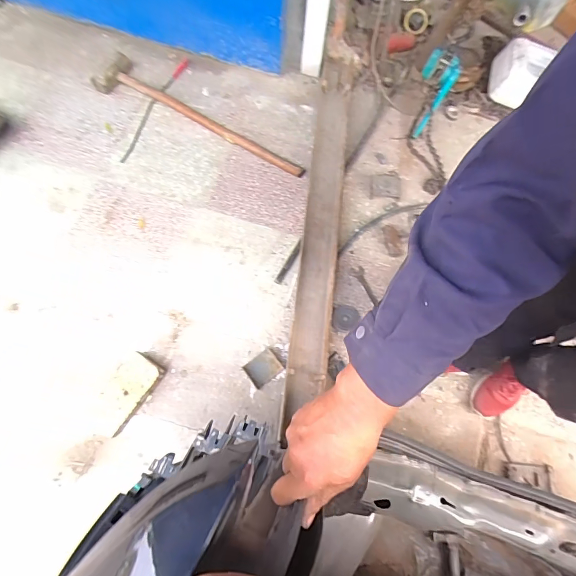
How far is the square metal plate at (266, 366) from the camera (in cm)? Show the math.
Edges: (249, 379), (280, 354)
Actual span ≈ 12.4 cm
Span in pixels = √((280 - 249)² + (379 - 354)²) = 40 px
Focal length ≈ 380 px
Distance from the camera = focal length · actual span / span in pixels = 380 · 12.4 / 40 = 117.8 cm
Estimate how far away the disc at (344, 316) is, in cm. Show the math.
Edges: (331, 318), (360, 318)
Actual span ≈ 9.2 cm
Span in pixels = 360 - 331 = 29 px
Distance from the camera = focal length · actual span / span in pixels = 380 · 9.2 / 29 = 120.6 cm
